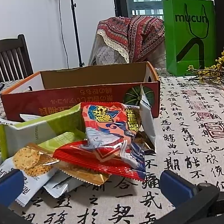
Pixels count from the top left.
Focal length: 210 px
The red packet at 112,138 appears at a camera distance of 23 cm.
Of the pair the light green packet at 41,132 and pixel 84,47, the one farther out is pixel 84,47.
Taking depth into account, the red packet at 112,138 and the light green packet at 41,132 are 12 cm apart.
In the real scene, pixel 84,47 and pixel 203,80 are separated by 153 cm, point to point.
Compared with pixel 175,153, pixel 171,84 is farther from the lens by 32 cm.
